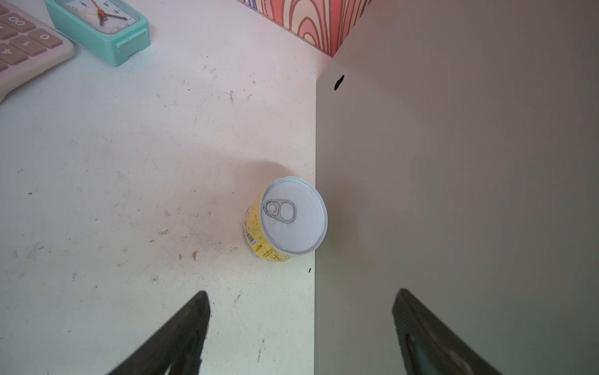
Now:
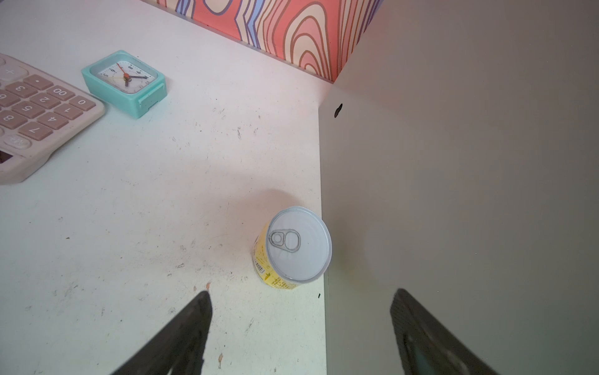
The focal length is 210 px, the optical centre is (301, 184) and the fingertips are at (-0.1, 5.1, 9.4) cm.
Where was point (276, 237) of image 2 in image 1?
[271, 206]
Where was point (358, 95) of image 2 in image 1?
[358, 73]
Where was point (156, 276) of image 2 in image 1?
[137, 241]
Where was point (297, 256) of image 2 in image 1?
[292, 227]
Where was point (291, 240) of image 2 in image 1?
[286, 211]
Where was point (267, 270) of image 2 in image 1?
[259, 241]
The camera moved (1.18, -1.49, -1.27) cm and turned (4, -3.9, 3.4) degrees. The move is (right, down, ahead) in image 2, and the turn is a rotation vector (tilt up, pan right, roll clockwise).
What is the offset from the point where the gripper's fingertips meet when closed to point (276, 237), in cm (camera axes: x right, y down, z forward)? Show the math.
Same point in image 1: (271, 206)
Lens distortion: small, but non-square pixels can throw off triangulation
Depth by eye ≈ 21.2 cm
Right of the camera ≈ -2.5 cm
Down from the camera ≈ 5.0 cm
From the fingertips = (right, down, depth) − fingertips = (-2.5, 5.0, 21.2) − (-0.1, 5.1, 9.4) = (-2.4, -0.1, 11.8) cm
Would closing now pinch that exact spot? no
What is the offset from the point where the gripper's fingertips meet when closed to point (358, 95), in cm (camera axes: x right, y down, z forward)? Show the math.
Same point in image 1: (358, 73)
Lens distortion: small
Without the rotation = (358, 73) rotated by (-4, 3.9, -3.4) degrees = (365, 86)
Disparity in y = 86 − 95 = -9 px, too small to triangulate
Depth by eye ≈ 28.7 cm
Right of the camera ≈ 7.9 cm
Down from the camera ≈ -11.3 cm
From the fingertips = (right, down, depth) − fingertips = (7.9, -11.3, 28.7) − (-0.1, 5.1, 9.4) = (8.0, -16.4, 19.3) cm
Would closing now pinch that exact spot? no
